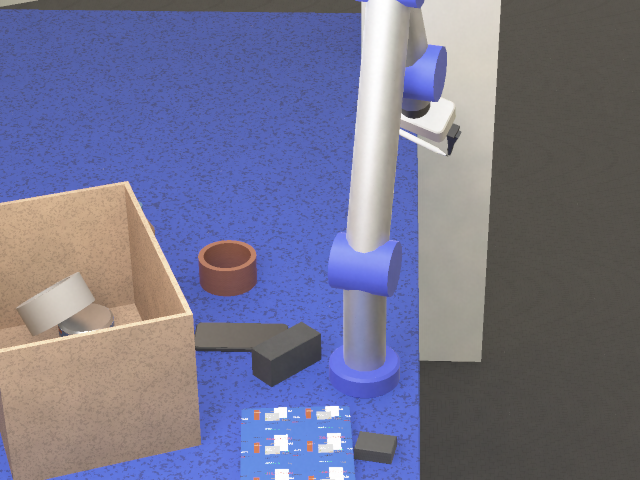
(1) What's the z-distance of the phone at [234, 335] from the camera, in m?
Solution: 2.37 metres from the camera.
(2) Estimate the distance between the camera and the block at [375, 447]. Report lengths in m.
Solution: Somewhere near 2.12 metres.
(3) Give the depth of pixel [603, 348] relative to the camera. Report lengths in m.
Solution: I'd estimate 3.67 metres.
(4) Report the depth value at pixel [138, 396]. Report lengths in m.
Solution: It's about 2.08 metres away.
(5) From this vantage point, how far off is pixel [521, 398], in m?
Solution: Maybe 3.51 metres.
